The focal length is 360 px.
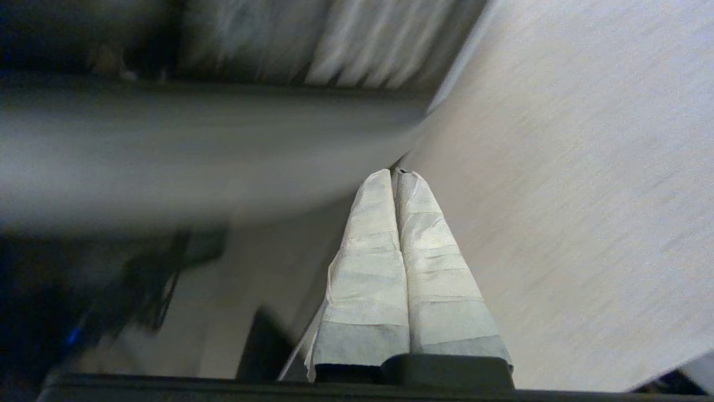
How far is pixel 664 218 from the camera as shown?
0.206 meters

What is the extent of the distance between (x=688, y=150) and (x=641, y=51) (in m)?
0.061

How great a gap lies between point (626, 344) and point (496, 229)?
109mm

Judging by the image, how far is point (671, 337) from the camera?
217 mm

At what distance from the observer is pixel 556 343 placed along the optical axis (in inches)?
10.18

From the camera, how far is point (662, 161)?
0.201 meters

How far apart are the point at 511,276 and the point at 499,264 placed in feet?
0.039

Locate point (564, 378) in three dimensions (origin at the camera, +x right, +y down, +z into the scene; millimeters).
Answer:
(152, 129, 261)

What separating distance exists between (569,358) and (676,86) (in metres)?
0.187

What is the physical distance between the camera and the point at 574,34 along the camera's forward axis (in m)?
0.211

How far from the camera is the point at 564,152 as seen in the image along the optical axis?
0.745ft

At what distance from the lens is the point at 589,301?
0.238 meters

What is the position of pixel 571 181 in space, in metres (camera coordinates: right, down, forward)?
(0.137, -0.014, 0.229)

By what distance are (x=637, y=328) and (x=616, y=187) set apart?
0.092m

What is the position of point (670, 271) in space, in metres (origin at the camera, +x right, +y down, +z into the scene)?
(0.185, 0.041, 0.210)

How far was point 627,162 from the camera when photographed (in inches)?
8.29

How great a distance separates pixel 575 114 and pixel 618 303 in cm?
12.5

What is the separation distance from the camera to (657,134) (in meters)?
0.200
